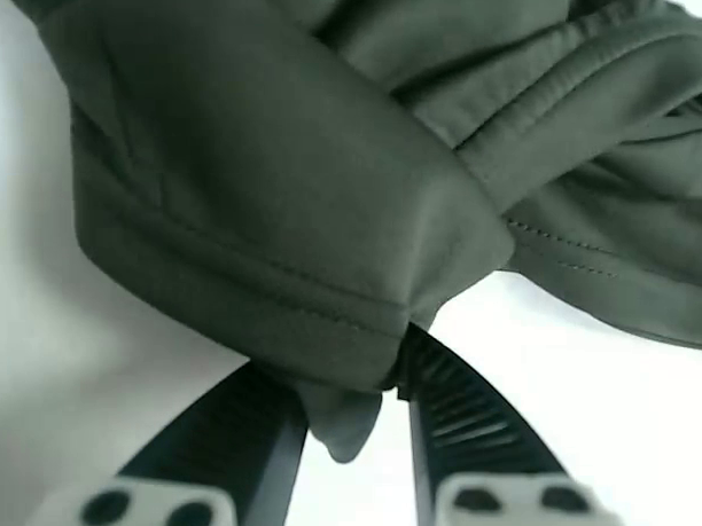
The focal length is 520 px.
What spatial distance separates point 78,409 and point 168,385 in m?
0.02

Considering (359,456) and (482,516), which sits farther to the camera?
(359,456)

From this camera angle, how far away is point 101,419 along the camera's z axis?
12.4 cm

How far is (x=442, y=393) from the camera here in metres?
0.10

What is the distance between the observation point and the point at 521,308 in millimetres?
159

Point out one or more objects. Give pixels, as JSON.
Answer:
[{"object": "shirt", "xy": [277, 185]}]

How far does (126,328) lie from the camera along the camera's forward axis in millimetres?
126

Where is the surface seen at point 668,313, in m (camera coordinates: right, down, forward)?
(0.095, 0.015, 0.157)

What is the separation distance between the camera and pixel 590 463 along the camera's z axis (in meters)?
0.16

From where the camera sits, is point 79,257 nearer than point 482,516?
No

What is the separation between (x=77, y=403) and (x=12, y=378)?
1.5 centimetres

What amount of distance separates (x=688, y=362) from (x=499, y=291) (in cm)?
7.6

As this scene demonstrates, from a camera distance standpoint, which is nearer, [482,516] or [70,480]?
[482,516]

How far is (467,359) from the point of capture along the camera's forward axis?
6.00 inches

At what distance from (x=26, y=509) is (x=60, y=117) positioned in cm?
9.1

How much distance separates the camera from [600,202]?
0.15 meters

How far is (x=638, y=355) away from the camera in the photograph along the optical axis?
0.17m

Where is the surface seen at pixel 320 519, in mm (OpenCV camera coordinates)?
(-8, 67, 137)
